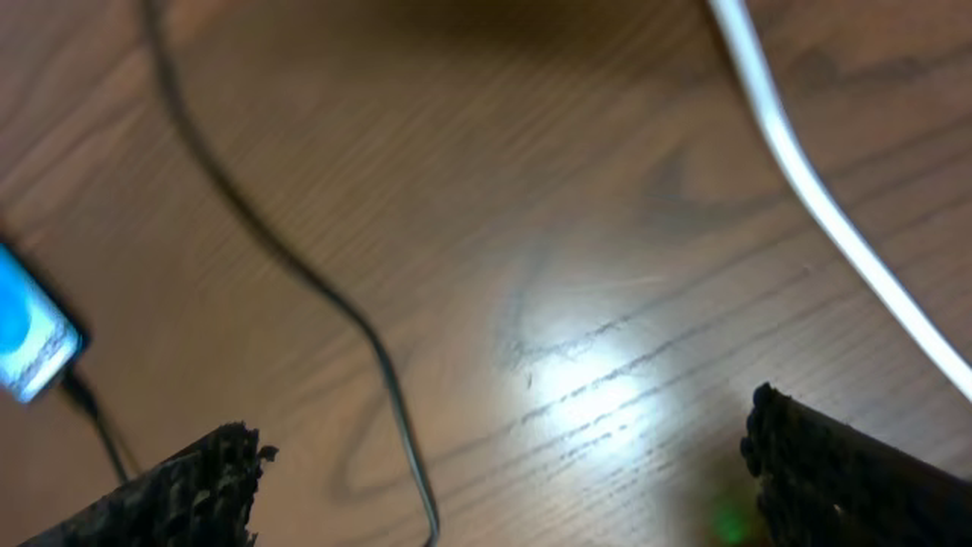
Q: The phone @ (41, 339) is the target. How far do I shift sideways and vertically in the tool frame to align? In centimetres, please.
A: 26.3 left / 8.7 down
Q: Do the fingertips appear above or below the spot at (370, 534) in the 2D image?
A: above
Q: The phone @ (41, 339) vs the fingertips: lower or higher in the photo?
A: higher
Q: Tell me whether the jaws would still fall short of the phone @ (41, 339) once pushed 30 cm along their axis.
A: no
